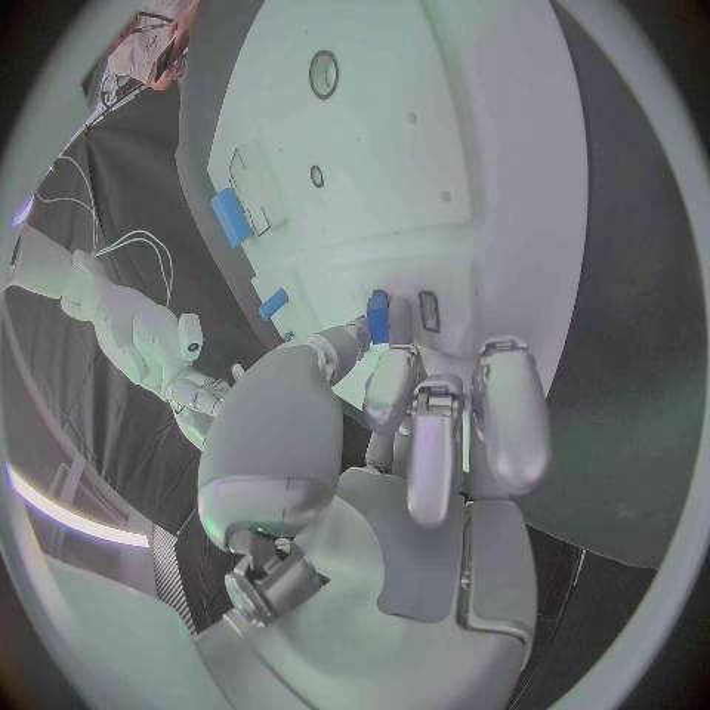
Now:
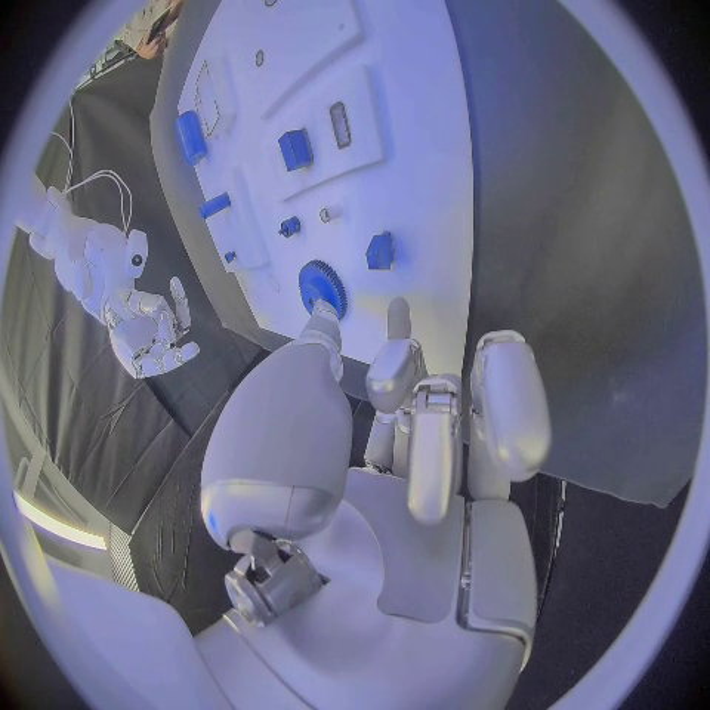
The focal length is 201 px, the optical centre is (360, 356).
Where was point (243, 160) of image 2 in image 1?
[299, 264]
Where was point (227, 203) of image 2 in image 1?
[285, 300]
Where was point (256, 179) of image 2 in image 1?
[318, 290]
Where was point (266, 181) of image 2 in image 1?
[332, 299]
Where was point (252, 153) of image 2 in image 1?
[311, 265]
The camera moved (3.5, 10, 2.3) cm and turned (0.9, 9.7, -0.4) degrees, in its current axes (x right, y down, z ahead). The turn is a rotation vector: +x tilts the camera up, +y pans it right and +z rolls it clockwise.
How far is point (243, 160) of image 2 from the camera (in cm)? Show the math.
Match in image 1: (299, 264)
Lens distortion: too large to triangulate
Depth ≈ 16.0 cm
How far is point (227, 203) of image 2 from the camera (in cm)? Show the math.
Match in image 1: (285, 300)
Lens distortion: too large to triangulate
Depth ≈ 19.1 cm
